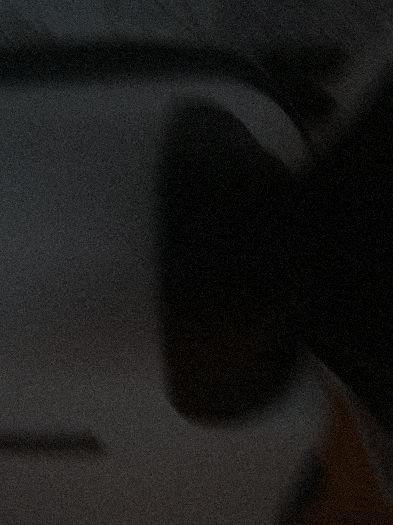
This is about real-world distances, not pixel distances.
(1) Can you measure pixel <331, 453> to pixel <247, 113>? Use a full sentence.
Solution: The distance of pixel <331, 453> from pixel <247, 113> is about 57.1 cm.
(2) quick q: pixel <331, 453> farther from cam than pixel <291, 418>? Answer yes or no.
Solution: Yes.
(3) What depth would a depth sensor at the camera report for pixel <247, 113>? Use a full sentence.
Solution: Pixel <247, 113> sits 10.5 cm from the camera.
